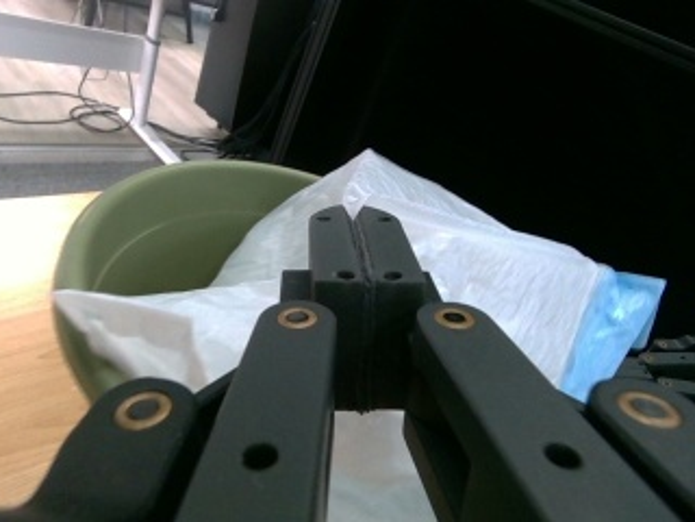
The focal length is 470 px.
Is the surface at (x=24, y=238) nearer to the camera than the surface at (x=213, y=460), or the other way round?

It looks like the surface at (x=213, y=460) is nearer.

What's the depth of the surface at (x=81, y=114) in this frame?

189.6 cm from the camera.

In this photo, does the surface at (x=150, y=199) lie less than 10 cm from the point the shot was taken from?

no

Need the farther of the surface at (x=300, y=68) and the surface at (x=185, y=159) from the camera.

The surface at (x=185, y=159), by depth.

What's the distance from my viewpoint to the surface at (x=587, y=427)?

The camera is 5.6 cm from the surface at (x=587, y=427).

